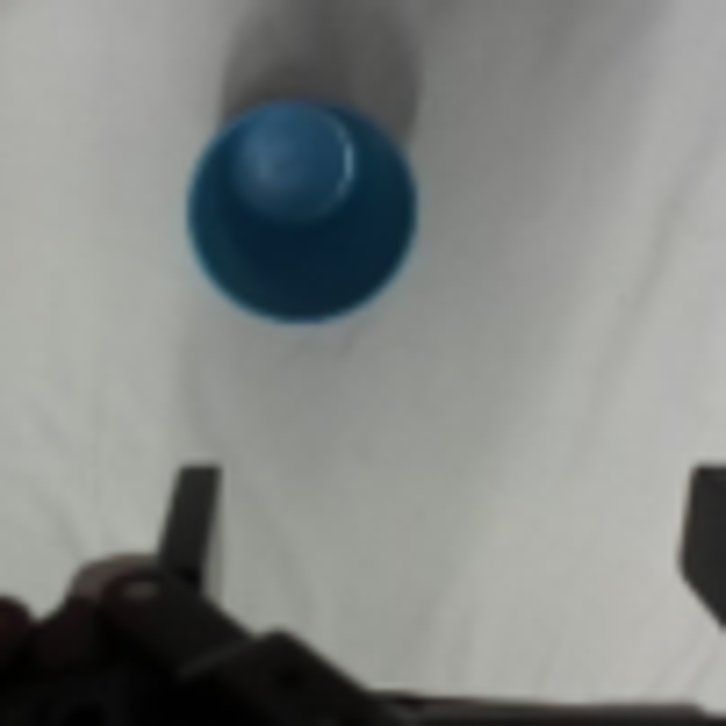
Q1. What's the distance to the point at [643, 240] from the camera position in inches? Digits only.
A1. 15.7

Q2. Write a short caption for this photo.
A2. A blue cup on a pale surface, seen from above with a dark gripper in the foreground.

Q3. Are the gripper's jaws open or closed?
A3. The gripper's jaws are open.

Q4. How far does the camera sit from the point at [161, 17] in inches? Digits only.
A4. 13.6

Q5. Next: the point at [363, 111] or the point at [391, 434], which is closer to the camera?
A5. point at [363, 111]

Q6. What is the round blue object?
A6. It looks like a cup, seen from above.

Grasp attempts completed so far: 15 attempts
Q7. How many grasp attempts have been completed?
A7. 15 attempts have been completed so far.

